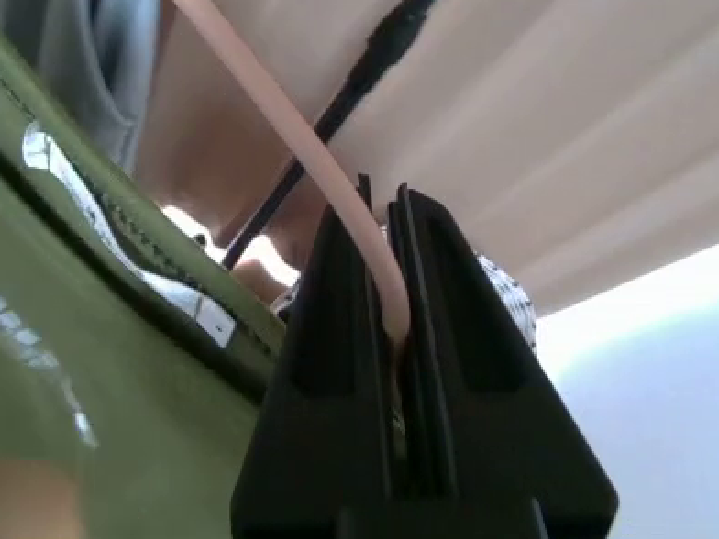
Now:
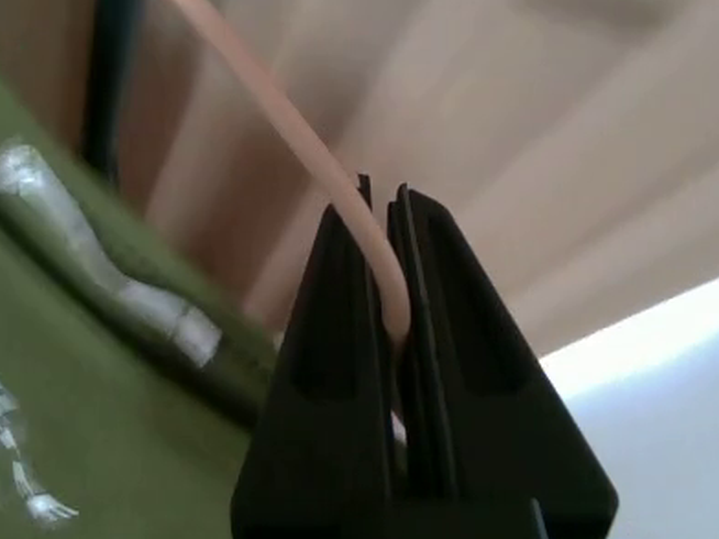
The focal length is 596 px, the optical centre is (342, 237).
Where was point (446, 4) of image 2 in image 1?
out of view
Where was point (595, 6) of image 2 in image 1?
out of view
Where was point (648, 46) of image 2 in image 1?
out of view
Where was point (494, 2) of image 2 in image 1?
out of view
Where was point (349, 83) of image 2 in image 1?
out of view
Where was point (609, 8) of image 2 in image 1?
out of view
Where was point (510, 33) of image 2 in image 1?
out of view
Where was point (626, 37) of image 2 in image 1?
out of view
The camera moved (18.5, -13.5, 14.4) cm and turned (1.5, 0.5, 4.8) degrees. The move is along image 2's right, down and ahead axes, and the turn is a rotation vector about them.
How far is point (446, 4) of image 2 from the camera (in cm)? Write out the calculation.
In image 1: out of view, so can't triangulate
Depth ≈ 47.0 cm
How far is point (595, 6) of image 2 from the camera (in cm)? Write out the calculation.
In image 1: out of view, so can't triangulate
Depth ≈ 48.3 cm
